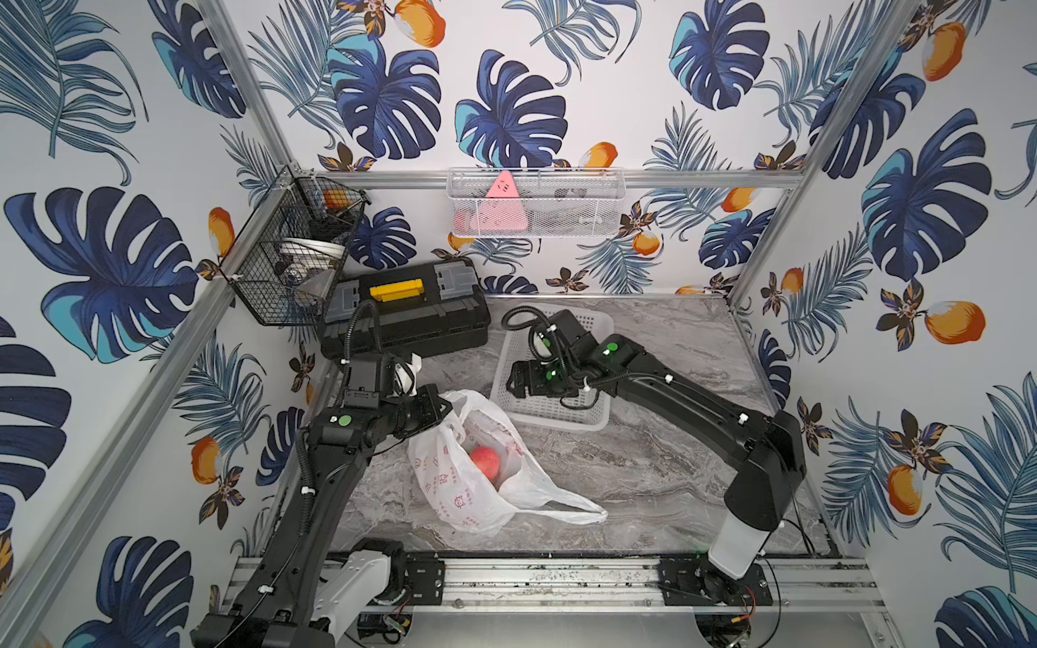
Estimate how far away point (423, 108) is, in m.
0.84
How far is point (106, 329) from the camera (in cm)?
53.4
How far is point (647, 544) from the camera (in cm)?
80.7
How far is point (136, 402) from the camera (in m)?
0.56
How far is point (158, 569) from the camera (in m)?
0.60
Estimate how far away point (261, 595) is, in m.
0.39
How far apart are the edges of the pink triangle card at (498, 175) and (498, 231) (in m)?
0.12
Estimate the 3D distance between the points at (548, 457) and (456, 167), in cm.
69.8
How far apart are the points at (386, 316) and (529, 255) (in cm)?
43.4
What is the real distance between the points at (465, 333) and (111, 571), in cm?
70.6
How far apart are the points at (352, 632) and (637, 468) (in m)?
0.63
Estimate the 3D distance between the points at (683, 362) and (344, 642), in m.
0.96
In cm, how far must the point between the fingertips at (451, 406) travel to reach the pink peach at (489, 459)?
15.6
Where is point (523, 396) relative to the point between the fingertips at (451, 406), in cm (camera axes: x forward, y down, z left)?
-4.4, -2.6, -13.6
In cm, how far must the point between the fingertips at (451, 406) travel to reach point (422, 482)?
15.7
